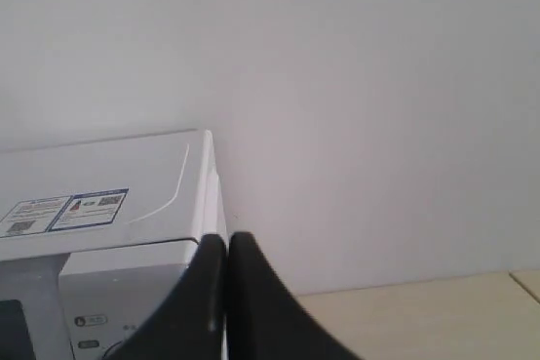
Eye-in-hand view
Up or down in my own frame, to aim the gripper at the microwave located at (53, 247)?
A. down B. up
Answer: A.
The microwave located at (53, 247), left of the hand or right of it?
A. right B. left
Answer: B.
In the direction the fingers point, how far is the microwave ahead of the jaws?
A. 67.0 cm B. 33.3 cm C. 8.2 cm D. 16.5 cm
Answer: D.
